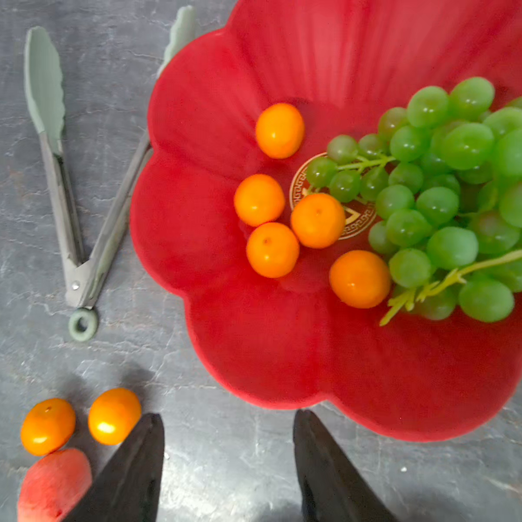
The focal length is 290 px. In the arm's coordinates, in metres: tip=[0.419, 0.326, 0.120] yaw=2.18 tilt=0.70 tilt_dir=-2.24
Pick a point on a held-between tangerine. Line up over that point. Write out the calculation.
Held-between tangerine: at (359, 272)
Going straight down, the gripper lands at: (251, 387)
Gap right in the image ≈ 0.061 m
Gap up in the image ≈ 0.055 m
Image right, in the arm's axes = (cos(yaw), sin(yaw)) = (cos(2.18), sin(2.18)) = (-0.572, 0.820)
Image up, in the arm's axes = (-sin(yaw), cos(yaw)) = (-0.820, -0.572)
Move = gap right × image right + gap up × image up = 0.061 × (-0.572, 0.820) + 0.055 × (-0.820, -0.572) = (-0.080, 0.019) m
Goal = tip + move = (0.419, 0.326) + (-0.080, 0.019) = (0.339, 0.345) m
Distance to move = √((-0.080)² + 0.019²) = 0.082 m
Lined up already (within 0.02 m)? 0.082 ≥ 0.02, so no
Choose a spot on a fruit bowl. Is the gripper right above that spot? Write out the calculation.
Fruit bowl: at (420, 377)
Going straight down, the gripper lands at: (251, 387)
Gap right in the image ≈ 0.085 m
Gap up in the image ≈ 0.004 m
Image right, in the arm's axes = (cos(yaw), sin(yaw)) = (cos(2.18), sin(2.18)) = (-0.572, 0.820)
Image up, in the arm's axes = (-sin(yaw), cos(yaw)) = (-0.820, -0.572)
Move = gap right × image right + gap up × image up = 0.085 × (-0.572, 0.820) + 0.004 × (-0.820, -0.572) = (-0.052, 0.067) m
Goal = tip + move = (0.419, 0.326) + (-0.052, 0.067) = (0.367, 0.393) m
Distance to move = √((-0.052)² + 0.067²) = 0.085 m
Lined up (within 0.02 m)? 0.085 ≥ 0.02, so no
